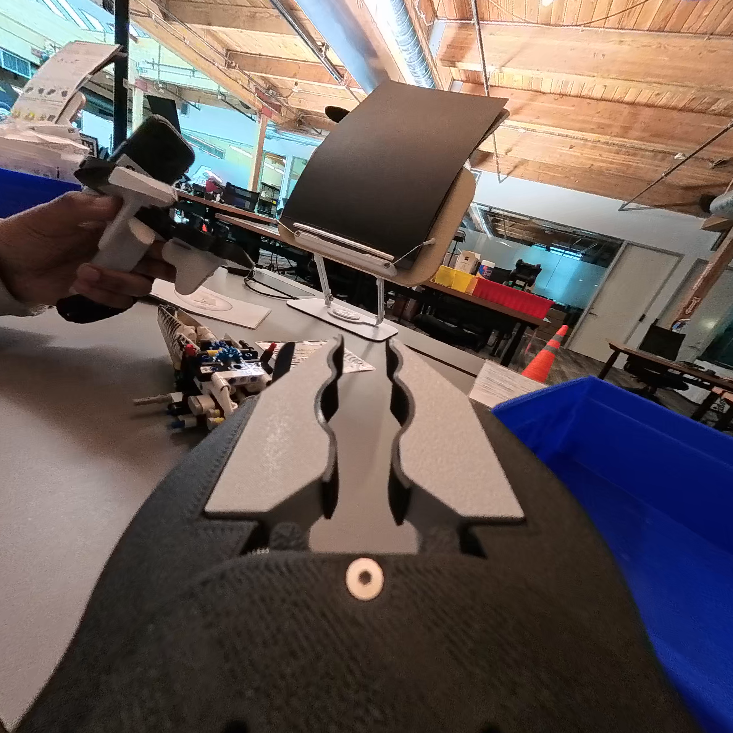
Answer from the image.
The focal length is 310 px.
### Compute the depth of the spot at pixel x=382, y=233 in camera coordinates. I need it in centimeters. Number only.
54.1

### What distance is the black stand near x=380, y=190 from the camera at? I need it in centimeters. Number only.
56.3

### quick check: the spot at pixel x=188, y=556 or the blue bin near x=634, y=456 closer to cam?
spot at pixel x=188, y=556

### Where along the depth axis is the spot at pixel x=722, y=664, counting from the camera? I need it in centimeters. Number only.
18.7

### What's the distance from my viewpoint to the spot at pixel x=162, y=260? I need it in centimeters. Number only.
30.1

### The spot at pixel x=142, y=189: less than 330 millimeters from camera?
yes

